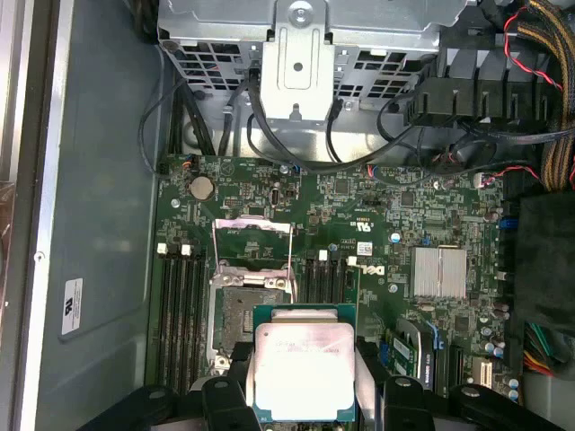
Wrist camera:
1. Of the green motherboard located at (432, 207) and the spot at (424, 27), which has the smaller depth?
the spot at (424, 27)
2. Any idea how far the cpu cover located at (255, 274) is from the spot at (311, 63)?
170 mm
3. I'm wondering how far the green motherboard located at (432, 207) is from the spot at (300, 206).
116 mm
4. Please report the distance between the lens and the cpu cover located at (255, 274).
303 mm
5. What's the camera's distance to the spot at (151, 250)?
310 mm
6. Less than 190 mm between the lens and the spot at (285, 241)?
no
